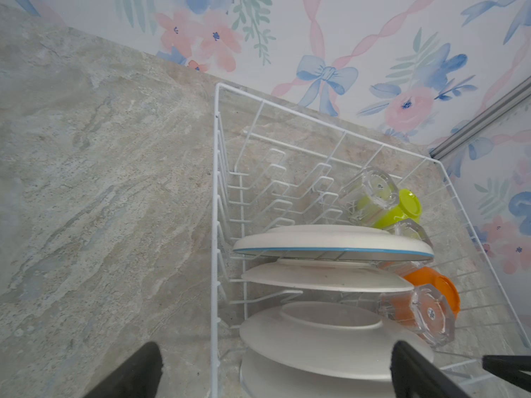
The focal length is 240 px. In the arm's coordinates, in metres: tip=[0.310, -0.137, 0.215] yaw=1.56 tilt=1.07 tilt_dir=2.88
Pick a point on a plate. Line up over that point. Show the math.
Plate: pixel (323, 338)
Spot straight below the gripper: (194, 367)
Error right in the picture ~ 0.076 m
Error up in the picture ~ 0.016 m
Picture right, in the arm's axes = (cos(yaw), sin(yaw)) = (cos(1.56), sin(1.56)) = (0.011, 1.000)
Picture up, in the arm's axes = (-sin(yaw), cos(yaw)) = (-1.000, 0.011)
Move = error right * picture right + error up * picture up = 0.076 * (0.011, 1.000) + 0.016 * (-1.000, 0.011) = (-0.015, 0.076) m
Target = tip + move = (0.310, -0.137) + (-0.015, 0.076) = (0.295, -0.061) m
Length of the move = sqrt((-0.015)**2 + 0.076**2) = 0.077 m
Lined up before the move (within 0.02 m)? 0.077 >= 0.02, so no
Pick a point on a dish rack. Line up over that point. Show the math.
Dish rack: pixel (285, 156)
Spot straight below the gripper: (194, 367)
Error right in the picture ~ 0.114 m
Error up in the picture ~ 0.327 m
Picture right, in the arm's axes = (cos(yaw), sin(yaw)) = (cos(1.56), sin(1.56)) = (0.011, 1.000)
Picture up, in the arm's axes = (-sin(yaw), cos(yaw)) = (-1.000, 0.011)
Move = error right * picture right + error up * picture up = 0.114 * (0.011, 1.000) + 0.327 * (-1.000, 0.011) = (-0.326, 0.118) m
Target = tip + move = (0.310, -0.137) + (-0.326, 0.118) = (-0.016, -0.019) m
Length of the move = sqrt((-0.326)**2 + 0.118**2) = 0.347 m
Lined up before the move (within 0.02 m)? 0.347 >= 0.02, so no
